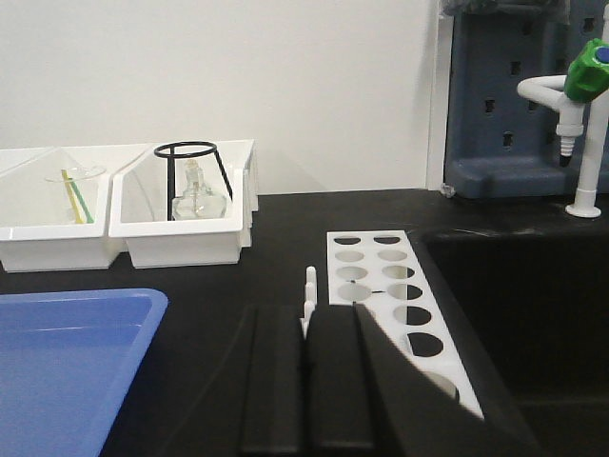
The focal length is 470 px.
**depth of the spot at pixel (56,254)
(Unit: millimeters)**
577 millimeters

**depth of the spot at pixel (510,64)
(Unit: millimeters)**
726 millimeters

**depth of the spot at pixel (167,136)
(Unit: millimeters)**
797 millimeters

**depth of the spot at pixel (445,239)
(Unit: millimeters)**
631 millimeters

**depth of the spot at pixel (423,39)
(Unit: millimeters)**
741 millimeters

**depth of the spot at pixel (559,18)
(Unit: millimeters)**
653 millimeters

